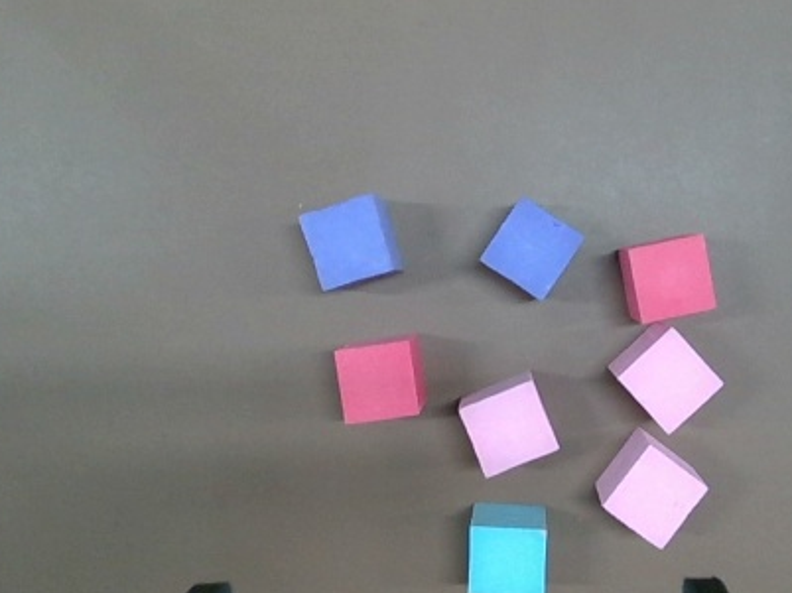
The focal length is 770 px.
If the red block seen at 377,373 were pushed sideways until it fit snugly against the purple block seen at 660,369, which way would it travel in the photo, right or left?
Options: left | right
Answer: right
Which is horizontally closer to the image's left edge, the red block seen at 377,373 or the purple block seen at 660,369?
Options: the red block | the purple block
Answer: the red block
